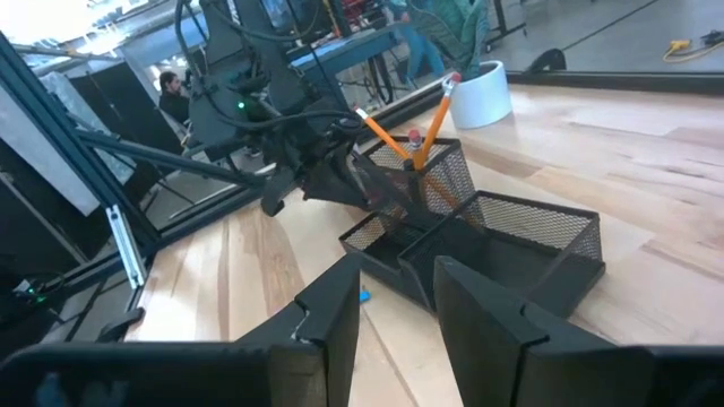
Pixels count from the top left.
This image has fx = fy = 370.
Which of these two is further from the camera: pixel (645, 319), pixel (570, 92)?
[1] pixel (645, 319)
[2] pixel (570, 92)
[2]
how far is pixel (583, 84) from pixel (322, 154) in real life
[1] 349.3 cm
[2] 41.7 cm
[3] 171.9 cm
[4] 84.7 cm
[2]
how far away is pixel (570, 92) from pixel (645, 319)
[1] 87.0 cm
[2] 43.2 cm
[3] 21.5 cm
[2]
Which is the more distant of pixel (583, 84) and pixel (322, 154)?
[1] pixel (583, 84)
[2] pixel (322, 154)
[1]
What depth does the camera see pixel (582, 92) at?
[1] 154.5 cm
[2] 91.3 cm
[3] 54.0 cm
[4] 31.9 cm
[3]
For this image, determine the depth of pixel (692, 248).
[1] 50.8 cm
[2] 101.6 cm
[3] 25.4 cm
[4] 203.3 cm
[3]
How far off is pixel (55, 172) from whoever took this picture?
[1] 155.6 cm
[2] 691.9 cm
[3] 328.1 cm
[3]
